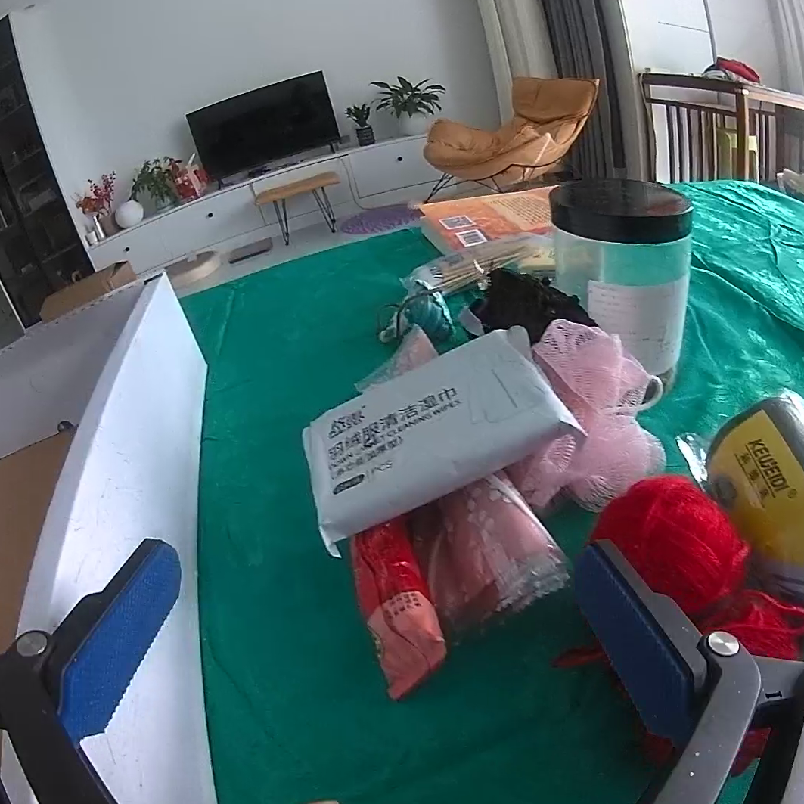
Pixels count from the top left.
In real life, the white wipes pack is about 11 centimeters long.
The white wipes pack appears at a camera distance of 19 centimeters.
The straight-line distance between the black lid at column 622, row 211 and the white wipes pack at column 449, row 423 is 14 centimeters.
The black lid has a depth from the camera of 19 centimeters.
